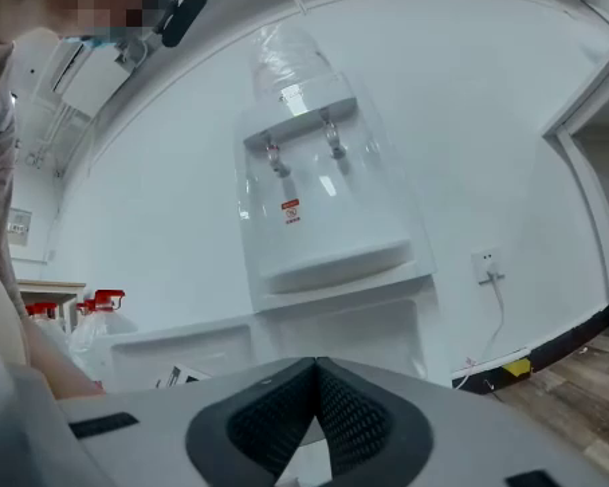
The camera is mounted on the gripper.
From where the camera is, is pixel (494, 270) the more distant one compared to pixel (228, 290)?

nope

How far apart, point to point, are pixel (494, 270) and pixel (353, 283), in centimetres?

about 48.3 cm

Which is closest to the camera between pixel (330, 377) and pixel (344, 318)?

pixel (330, 377)

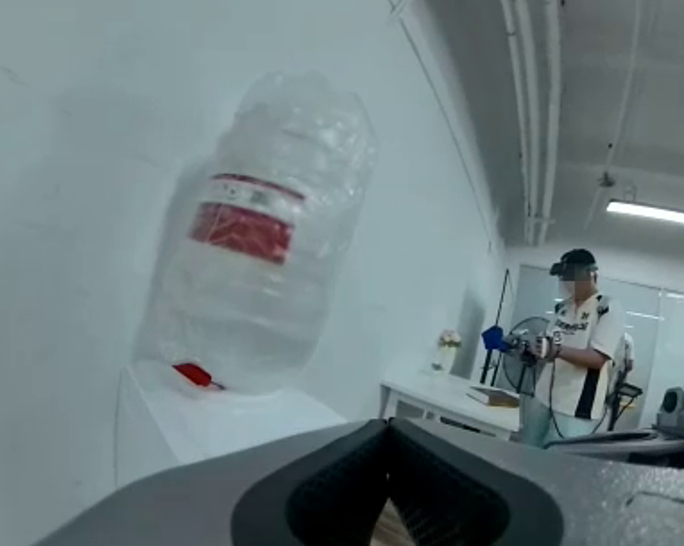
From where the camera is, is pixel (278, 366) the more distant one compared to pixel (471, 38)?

nope

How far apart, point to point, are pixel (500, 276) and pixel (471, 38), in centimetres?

about 301.8 cm

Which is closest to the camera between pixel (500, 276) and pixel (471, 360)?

pixel (471, 360)

